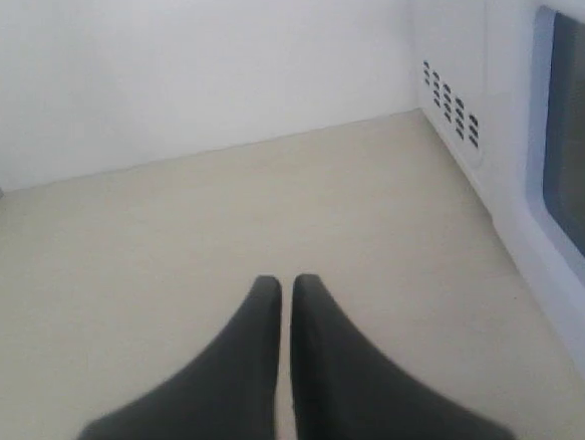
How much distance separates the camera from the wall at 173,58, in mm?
About 556 mm from the camera.
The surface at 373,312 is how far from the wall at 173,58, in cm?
The distance is about 36.9 cm.
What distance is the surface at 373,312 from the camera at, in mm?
About 372 mm.
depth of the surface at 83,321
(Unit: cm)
44.0 cm, roughly.
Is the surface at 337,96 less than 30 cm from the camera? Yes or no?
no
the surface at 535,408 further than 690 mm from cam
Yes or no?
no
